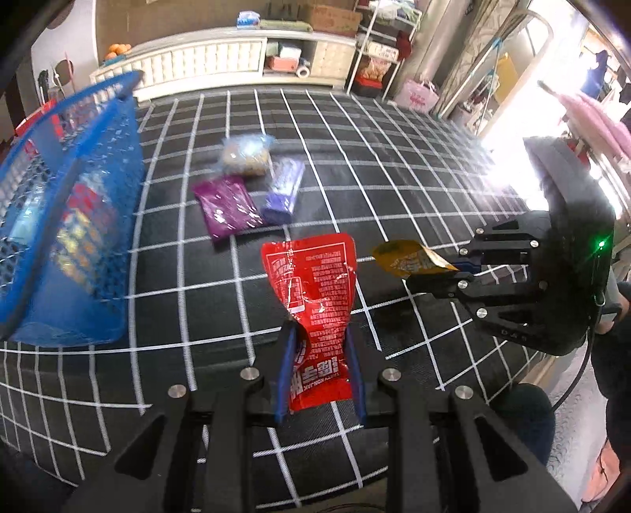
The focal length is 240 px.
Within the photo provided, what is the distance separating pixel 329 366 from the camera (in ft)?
0.376

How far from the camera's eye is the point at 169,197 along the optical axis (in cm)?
21.5

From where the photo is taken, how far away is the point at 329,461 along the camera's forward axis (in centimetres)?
13.8

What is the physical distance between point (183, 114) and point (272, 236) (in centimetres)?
28.9

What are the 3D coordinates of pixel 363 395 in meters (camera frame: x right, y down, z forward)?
(0.014, 0.043, 0.070)

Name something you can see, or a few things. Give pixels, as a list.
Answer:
- blue basket (67, 205)
- window (525, 115)

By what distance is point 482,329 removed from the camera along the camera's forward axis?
0.421 ft

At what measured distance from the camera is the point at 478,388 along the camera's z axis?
186 millimetres

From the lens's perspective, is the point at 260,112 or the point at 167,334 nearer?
the point at 167,334

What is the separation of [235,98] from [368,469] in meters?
0.528

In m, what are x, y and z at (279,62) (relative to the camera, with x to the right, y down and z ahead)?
(-0.245, -1.247, 1.086)

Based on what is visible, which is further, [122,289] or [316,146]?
[316,146]

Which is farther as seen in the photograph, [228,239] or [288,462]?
[228,239]

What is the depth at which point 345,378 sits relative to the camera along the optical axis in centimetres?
11.6

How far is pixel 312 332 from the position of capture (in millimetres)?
113

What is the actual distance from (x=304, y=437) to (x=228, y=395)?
0.389 feet

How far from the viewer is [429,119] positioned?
0.463m

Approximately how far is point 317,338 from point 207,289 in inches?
4.54
